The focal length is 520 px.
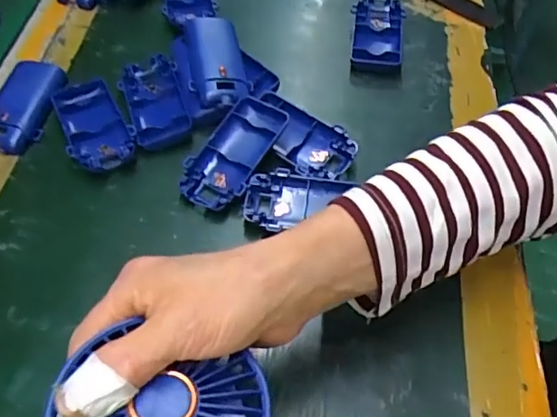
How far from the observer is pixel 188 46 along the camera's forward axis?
449 mm

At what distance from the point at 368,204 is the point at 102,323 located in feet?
0.44

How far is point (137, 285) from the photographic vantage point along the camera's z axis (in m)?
0.23

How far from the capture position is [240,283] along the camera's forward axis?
221 mm

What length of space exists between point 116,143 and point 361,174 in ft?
0.63

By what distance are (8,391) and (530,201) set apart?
315 millimetres

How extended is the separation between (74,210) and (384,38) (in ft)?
1.04

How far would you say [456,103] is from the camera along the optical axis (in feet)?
1.43

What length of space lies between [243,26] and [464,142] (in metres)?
0.29

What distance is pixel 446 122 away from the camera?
0.43 metres

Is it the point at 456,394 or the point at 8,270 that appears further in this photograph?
the point at 8,270

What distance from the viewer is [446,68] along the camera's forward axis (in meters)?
0.47

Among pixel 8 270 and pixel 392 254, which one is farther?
pixel 8 270

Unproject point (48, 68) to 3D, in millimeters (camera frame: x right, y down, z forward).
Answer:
(-197, -121, 450)

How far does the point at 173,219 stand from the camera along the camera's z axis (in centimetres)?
37.5

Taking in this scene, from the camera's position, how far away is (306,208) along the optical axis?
14.85 inches

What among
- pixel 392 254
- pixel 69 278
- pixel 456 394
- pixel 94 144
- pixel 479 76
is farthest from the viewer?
pixel 479 76

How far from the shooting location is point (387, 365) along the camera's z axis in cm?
32.0

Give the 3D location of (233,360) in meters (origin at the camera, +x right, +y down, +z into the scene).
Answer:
(-0.019, 0.065, 0.226)

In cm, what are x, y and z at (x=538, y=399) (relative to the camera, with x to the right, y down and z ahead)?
(15.1, 11.1, 30.5)

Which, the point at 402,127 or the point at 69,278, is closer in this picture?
the point at 69,278

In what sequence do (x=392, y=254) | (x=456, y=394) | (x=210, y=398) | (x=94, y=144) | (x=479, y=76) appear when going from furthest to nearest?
(x=479, y=76) → (x=94, y=144) → (x=456, y=394) → (x=392, y=254) → (x=210, y=398)

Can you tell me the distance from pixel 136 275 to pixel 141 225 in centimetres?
14.7
